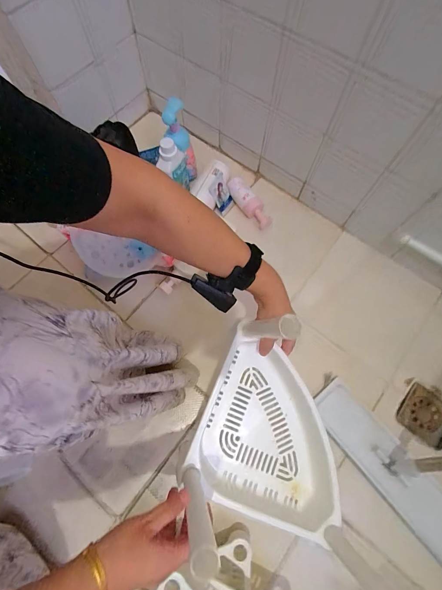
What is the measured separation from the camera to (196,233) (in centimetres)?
31.5

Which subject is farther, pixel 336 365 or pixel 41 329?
pixel 336 365

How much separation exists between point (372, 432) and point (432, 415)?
6.59 inches

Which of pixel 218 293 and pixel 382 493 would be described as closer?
pixel 218 293

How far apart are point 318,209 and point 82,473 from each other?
912 millimetres

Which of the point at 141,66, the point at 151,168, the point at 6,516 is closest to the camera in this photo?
the point at 151,168

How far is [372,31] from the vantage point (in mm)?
472

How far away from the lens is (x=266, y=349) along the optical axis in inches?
18.98

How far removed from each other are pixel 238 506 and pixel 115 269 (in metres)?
0.553

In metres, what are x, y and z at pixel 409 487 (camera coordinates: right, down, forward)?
(0.402, 0.411, 0.625)

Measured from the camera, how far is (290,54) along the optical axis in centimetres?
57.2

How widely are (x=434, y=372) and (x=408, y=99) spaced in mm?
625

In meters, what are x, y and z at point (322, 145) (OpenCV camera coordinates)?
(0.244, -0.365, 0.680)

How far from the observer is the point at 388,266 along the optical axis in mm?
804

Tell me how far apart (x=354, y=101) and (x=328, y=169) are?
0.180m

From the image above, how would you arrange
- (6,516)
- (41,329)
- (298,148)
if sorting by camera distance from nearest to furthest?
(41,329)
(6,516)
(298,148)

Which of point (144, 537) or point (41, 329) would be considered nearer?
point (41, 329)

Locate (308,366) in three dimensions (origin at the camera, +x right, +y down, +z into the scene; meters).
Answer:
(0.213, 0.176, 0.704)

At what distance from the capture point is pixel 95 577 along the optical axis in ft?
0.896

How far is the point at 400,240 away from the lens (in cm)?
71.4

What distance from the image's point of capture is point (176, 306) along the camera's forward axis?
0.766 meters

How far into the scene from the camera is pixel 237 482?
1.601 ft

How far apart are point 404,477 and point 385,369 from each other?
226mm
